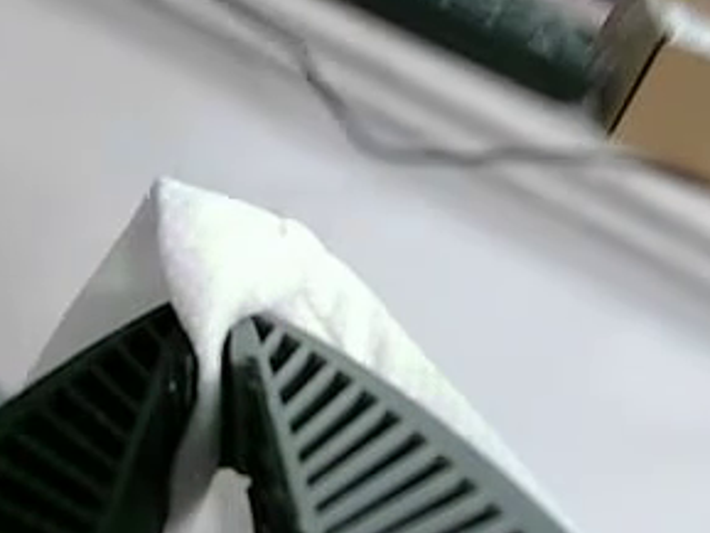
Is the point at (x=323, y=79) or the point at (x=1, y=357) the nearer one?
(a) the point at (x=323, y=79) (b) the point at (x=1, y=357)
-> (a)
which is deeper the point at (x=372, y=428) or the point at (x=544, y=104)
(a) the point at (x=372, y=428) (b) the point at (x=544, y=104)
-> (b)
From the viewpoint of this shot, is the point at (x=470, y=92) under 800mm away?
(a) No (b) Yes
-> (b)
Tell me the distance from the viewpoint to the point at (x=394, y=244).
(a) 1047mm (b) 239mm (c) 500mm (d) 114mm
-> (c)
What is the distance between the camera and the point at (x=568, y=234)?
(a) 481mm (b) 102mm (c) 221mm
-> (a)
